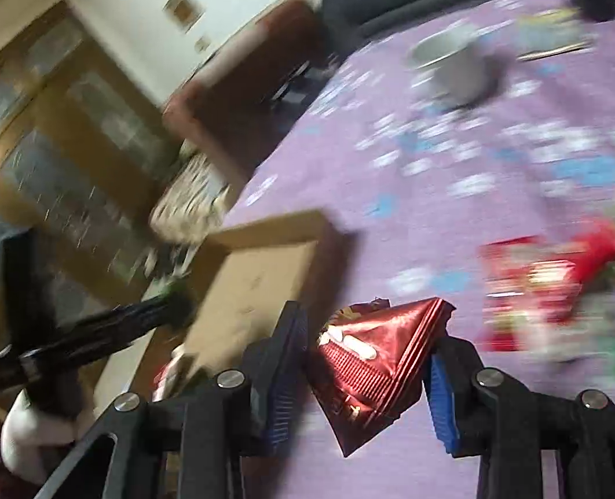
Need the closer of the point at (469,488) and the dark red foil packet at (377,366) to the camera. The dark red foil packet at (377,366).
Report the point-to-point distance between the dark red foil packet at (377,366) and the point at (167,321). 20.4 centimeters.
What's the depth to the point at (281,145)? 56.0 centimeters.
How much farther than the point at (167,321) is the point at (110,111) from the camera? 250.7 centimeters.
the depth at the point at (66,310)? 253.0 centimeters.
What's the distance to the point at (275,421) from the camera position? 7.5 centimeters.
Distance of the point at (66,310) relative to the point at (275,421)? 326.6 centimeters.
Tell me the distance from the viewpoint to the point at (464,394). 7.0 centimeters.
